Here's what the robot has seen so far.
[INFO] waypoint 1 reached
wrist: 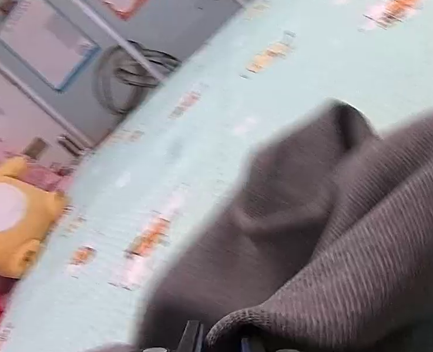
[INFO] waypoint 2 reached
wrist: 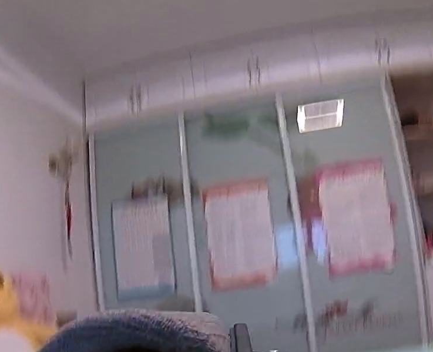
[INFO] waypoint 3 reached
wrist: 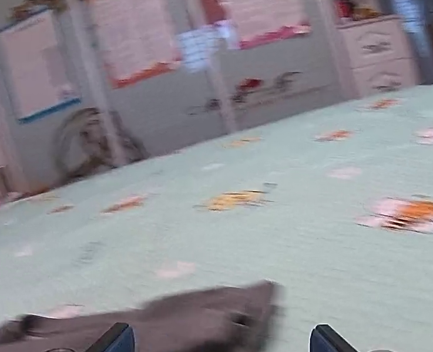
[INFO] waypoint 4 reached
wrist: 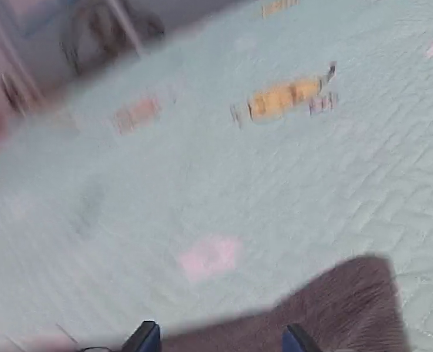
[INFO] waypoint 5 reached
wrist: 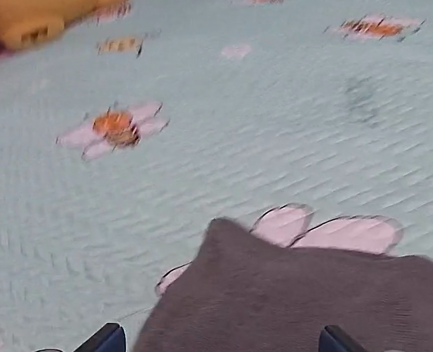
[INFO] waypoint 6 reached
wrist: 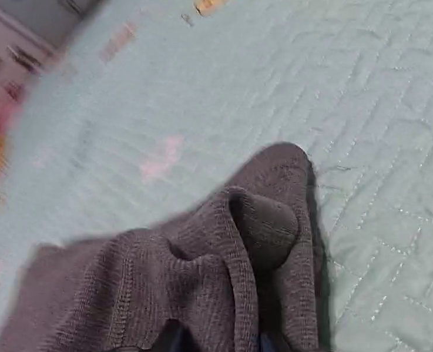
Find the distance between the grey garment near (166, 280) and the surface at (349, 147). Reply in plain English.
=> Approximately 12 cm.
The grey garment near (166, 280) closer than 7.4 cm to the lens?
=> no
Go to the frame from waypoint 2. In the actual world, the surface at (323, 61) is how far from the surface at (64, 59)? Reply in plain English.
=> About 173 cm, straight-line.
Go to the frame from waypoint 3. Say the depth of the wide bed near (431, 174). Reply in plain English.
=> 59 cm or so.
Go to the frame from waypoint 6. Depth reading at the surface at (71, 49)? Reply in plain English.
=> Approximately 116 cm.
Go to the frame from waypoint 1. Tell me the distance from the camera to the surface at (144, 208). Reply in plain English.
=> Somewhere near 80 cm.
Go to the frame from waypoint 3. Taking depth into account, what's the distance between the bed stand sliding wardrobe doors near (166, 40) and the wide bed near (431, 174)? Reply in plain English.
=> approx 197 cm
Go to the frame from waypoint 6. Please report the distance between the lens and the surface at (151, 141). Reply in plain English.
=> The camera is 38 cm from the surface at (151, 141).
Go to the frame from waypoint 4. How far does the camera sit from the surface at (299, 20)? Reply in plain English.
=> Close to 77 cm.
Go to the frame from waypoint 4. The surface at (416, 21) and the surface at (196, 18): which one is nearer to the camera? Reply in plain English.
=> The surface at (416, 21) is closer to the camera.
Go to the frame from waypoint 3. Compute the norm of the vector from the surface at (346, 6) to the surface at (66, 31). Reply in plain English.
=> Somewhere around 157 cm.
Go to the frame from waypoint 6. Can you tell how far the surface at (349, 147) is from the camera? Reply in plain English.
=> Around 20 cm.
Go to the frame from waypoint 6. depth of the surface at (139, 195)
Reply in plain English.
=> I'd say 34 cm.
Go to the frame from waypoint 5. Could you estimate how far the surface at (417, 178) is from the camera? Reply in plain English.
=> It's about 39 cm away.
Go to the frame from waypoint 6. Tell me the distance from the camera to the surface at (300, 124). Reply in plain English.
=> Looks like 24 cm.
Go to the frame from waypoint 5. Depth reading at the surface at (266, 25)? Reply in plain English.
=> I'd estimate 78 cm.
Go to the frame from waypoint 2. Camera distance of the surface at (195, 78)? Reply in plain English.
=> Roughly 291 cm.
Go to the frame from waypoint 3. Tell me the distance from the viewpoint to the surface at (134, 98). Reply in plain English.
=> Roughly 241 cm.
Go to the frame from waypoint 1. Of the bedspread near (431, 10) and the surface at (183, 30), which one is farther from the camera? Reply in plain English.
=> My answer is the surface at (183, 30).
